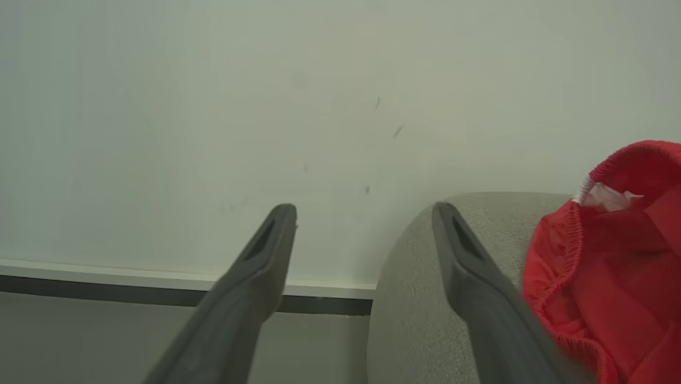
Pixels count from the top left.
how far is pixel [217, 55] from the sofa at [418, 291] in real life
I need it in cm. 35.3 cm
